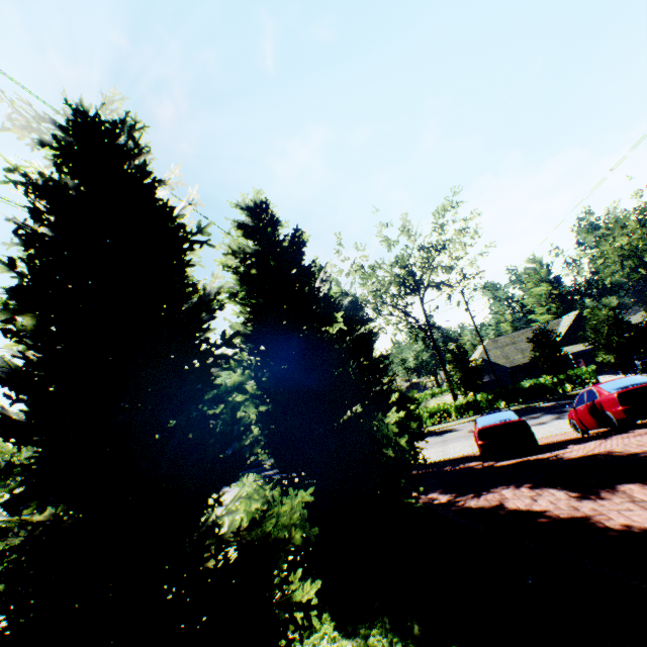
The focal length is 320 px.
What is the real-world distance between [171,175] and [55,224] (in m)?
1.78

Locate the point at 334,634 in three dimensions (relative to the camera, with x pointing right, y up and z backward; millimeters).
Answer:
(163, -4786, -4980)

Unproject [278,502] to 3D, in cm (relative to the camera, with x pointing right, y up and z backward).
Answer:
(-66, -264, -476)

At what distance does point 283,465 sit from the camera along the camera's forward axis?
9.09 metres

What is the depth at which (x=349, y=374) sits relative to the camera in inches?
383

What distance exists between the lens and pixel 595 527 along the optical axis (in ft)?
16.5

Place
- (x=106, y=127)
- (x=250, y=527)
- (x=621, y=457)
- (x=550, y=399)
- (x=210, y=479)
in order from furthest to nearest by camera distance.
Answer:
1. (x=550, y=399)
2. (x=621, y=457)
3. (x=106, y=127)
4. (x=250, y=527)
5. (x=210, y=479)

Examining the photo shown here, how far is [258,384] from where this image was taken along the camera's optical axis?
9.08 meters

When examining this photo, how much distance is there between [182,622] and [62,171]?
17.8ft

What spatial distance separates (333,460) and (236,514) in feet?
8.50

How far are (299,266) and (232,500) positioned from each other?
6211 millimetres

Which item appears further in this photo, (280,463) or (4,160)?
(280,463)

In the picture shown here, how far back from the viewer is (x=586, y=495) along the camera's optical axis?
6086 mm

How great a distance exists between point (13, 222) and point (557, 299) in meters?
85.9

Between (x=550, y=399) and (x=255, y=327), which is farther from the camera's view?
(x=550, y=399)

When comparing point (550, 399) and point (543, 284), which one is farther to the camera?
point (543, 284)

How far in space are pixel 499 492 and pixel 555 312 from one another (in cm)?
7752

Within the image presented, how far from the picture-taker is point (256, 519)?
13.5 feet

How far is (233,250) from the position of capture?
9570 mm

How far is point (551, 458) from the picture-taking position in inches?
363

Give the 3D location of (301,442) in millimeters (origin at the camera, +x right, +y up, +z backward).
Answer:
(-554, -3026, -8242)

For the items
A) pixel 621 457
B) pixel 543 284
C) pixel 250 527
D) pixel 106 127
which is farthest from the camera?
pixel 543 284

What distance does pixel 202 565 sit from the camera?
460 centimetres
